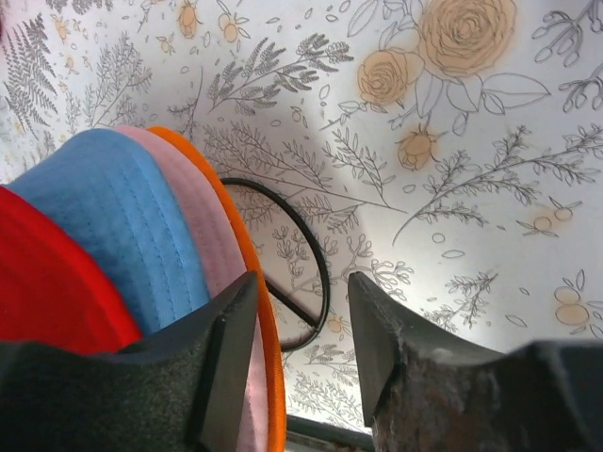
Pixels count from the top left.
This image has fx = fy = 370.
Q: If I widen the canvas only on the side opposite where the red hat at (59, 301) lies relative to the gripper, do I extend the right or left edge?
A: Right.
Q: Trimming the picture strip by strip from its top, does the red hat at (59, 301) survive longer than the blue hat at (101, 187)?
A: Yes.
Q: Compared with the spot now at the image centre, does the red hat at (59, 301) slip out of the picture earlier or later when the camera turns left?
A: Later.
